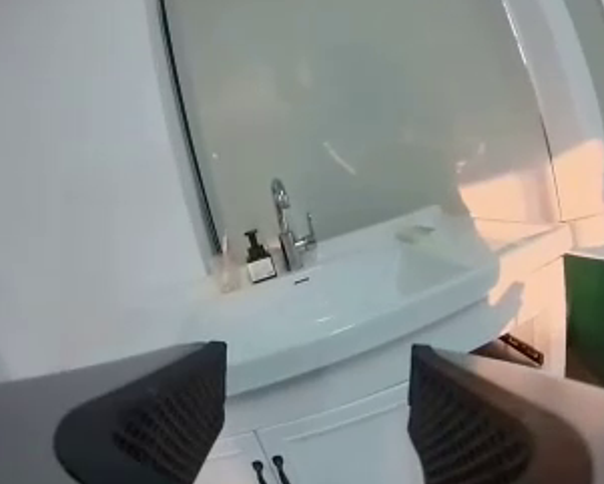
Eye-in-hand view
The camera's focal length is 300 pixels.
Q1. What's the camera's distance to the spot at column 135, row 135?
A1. 80.2 cm or so.

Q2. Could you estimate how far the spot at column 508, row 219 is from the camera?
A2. About 112.6 cm from the camera.

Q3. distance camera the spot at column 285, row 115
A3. Around 99.3 cm.

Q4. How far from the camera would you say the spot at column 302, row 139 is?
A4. Its depth is about 100.9 cm.

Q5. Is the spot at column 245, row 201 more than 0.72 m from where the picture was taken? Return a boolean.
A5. True

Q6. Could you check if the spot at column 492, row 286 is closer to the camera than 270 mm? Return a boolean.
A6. False

